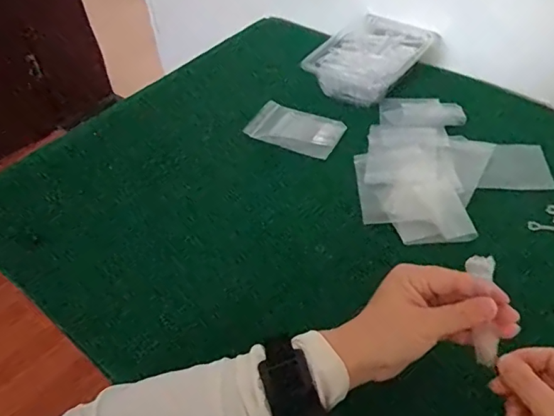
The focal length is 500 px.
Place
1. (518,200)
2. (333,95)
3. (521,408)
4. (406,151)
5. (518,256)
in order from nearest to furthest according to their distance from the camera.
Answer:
1. (521,408)
2. (518,256)
3. (518,200)
4. (406,151)
5. (333,95)

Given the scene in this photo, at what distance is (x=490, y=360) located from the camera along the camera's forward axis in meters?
0.38

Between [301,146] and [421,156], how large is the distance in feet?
0.49

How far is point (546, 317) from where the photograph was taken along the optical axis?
0.45 metres

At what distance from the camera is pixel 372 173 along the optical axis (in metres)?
0.59

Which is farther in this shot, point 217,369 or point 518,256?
point 518,256

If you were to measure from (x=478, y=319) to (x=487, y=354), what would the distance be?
1.27 inches

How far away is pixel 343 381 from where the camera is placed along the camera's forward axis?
365mm

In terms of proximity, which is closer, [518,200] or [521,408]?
[521,408]

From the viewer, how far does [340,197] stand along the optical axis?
1.889ft

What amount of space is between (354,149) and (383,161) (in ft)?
0.14

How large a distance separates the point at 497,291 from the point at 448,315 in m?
0.04

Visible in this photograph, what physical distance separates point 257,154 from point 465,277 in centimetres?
33.6

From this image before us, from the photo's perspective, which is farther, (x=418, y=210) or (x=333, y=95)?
(x=333, y=95)

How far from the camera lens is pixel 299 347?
0.38 metres

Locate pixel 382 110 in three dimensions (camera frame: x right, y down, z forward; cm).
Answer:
(14.2, -13.0, 67.3)

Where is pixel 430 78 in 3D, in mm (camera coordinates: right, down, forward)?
(219, -184, 715)

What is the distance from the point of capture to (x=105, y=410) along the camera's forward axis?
0.36 meters

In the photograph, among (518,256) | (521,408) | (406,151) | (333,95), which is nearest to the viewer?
(521,408)

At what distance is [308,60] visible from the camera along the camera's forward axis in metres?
0.69

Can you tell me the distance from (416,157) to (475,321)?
0.27 m

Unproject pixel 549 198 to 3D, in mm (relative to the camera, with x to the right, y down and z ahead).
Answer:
(299, -10, 551)

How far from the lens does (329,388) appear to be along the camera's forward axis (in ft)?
1.20
